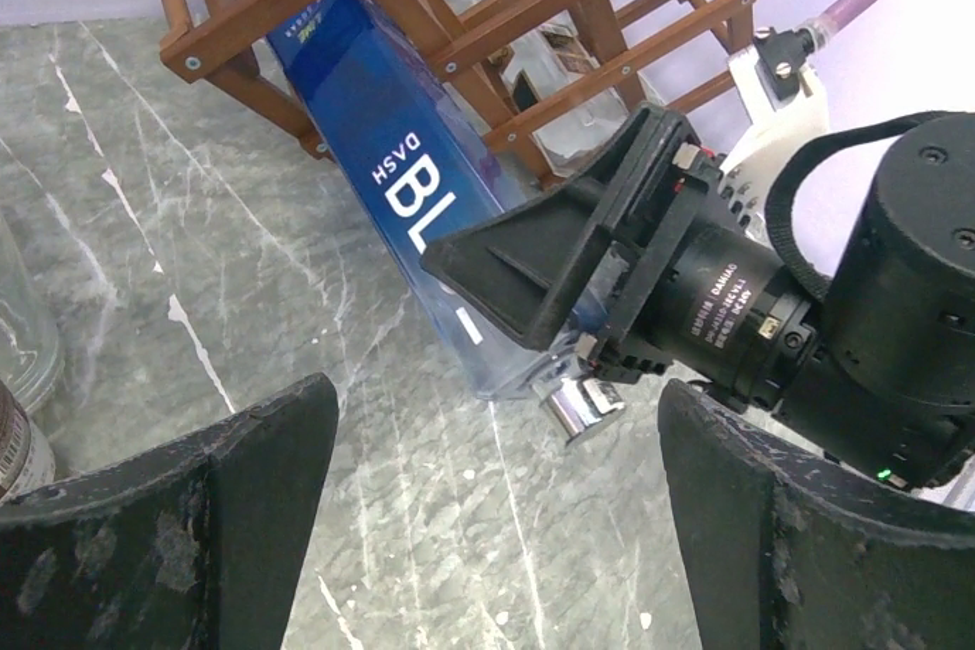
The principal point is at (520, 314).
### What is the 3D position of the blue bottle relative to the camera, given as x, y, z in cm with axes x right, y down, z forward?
(-4.1, -6.1, 28.6)

